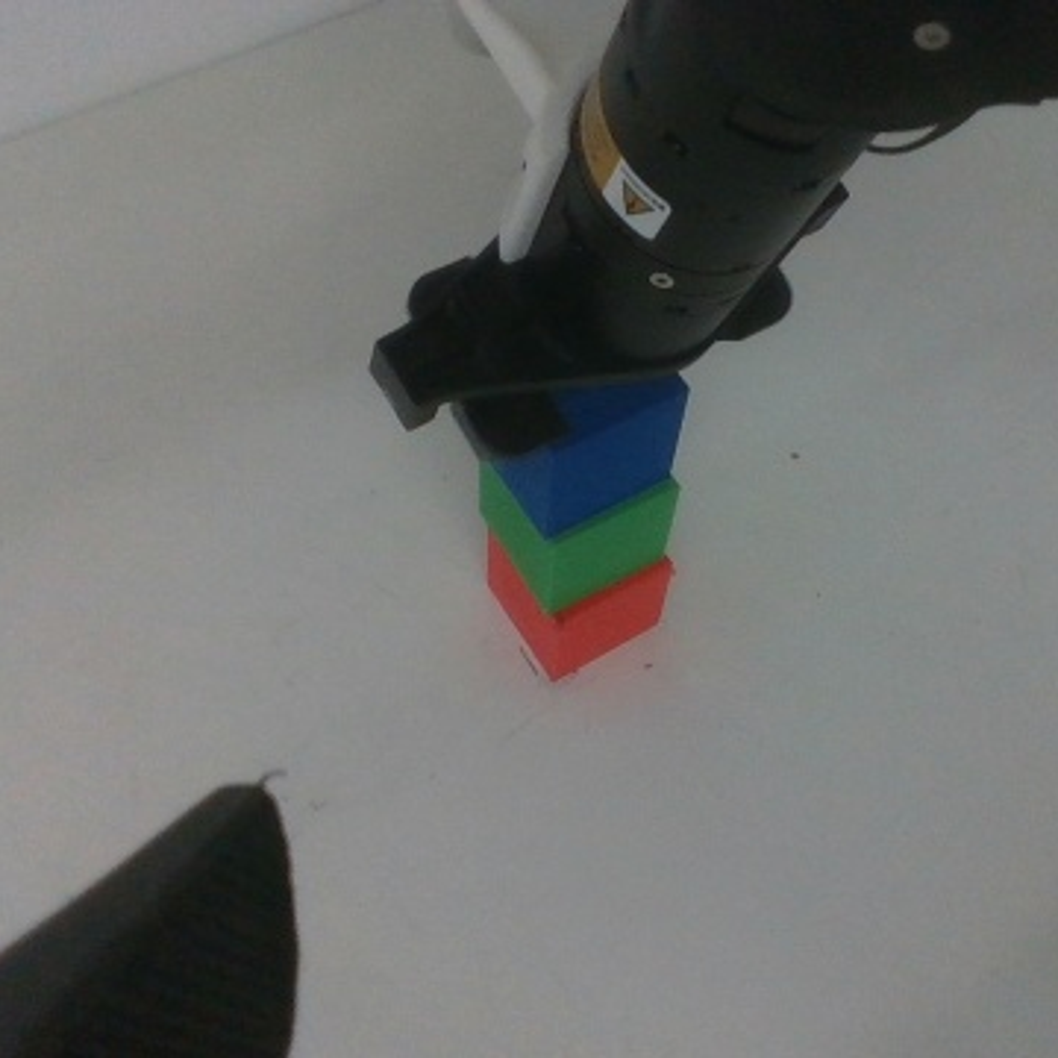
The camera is 47.1 centimeters above the tabletop.
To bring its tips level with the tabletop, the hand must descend 35.5 centimeters.
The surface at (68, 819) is 0.0 centimeters above the tabletop.
